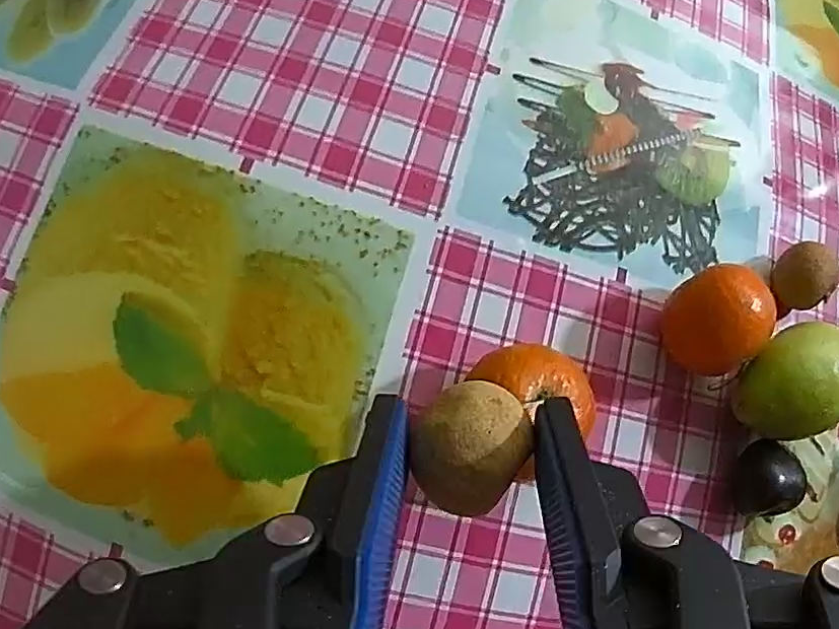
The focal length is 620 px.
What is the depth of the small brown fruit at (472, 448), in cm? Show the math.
Actual span ≈ 2.1 cm
Opposite edges: (430, 406), (509, 484)
Apparent span = √((509 − 430)² + (484 − 406)²) = 111 px
Depth = focal length × actual span ÷ apparent span = 620 × 2.1 ÷ 111 = 11.7 cm
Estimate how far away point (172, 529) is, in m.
0.143
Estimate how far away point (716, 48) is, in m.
0.248
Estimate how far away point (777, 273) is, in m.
0.207
